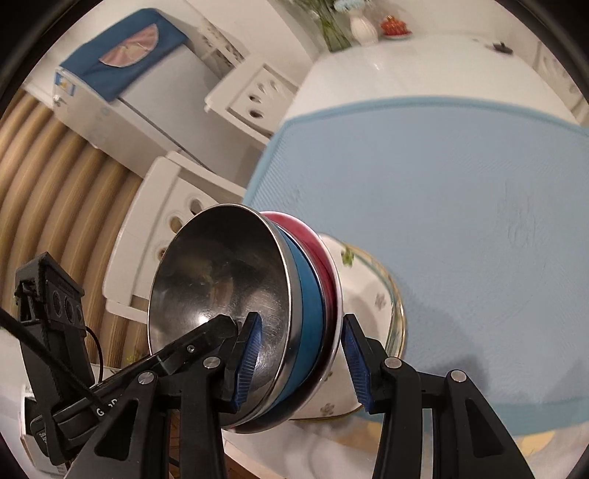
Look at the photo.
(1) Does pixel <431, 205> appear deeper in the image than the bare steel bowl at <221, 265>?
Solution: yes
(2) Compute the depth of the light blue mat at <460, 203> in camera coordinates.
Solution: 19.8 centimeters
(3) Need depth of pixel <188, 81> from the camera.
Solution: 70.8 centimeters
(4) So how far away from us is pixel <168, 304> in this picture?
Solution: 14.9 centimeters
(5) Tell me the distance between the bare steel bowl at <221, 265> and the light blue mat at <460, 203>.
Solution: 25.0 centimeters
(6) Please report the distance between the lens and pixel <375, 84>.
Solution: 36.6 centimeters
